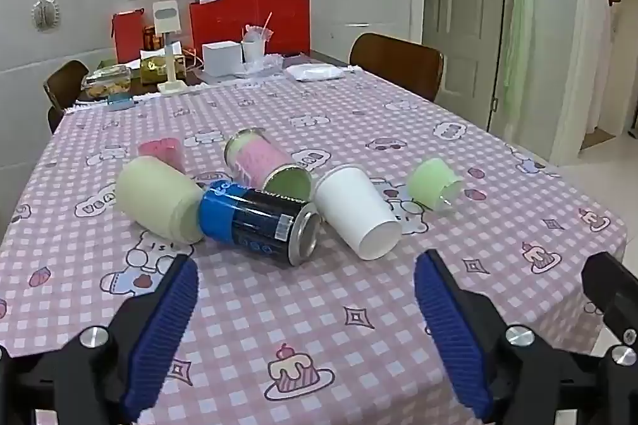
If you numbered the light green cup located at (433, 184) and the cream cup located at (159, 197) from right to left, which would get number 1: the light green cup located at (433, 184) or the cream cup located at (159, 197)?
A) the cream cup
B) the light green cup
B

Looking from the camera, where would a wedge on the light green cup located at (433, 184) stop it from drifting sideways into the pink-and-green cup located at (265, 165), right or left?
A) left
B) right
A

